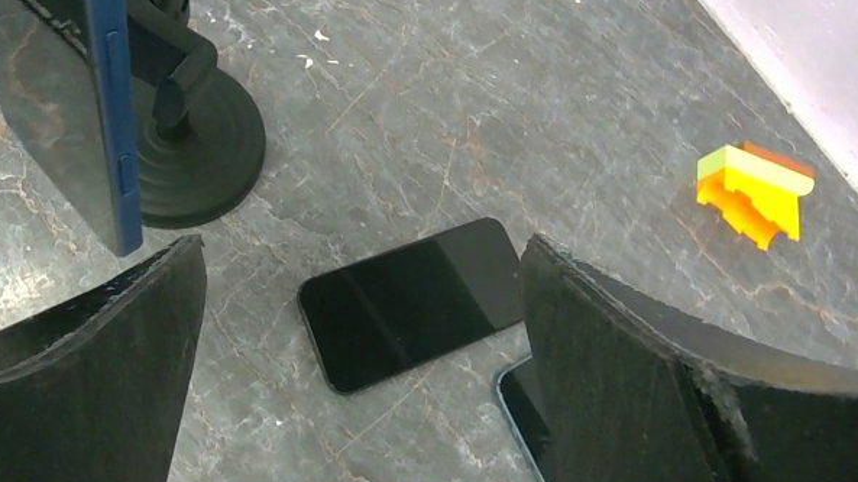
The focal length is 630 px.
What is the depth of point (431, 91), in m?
0.457
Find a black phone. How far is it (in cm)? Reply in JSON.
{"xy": [415, 301], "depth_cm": 38.7}
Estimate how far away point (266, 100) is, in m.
0.421
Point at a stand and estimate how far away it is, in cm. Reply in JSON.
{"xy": [193, 138], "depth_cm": 38.2}
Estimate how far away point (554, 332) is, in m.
0.119
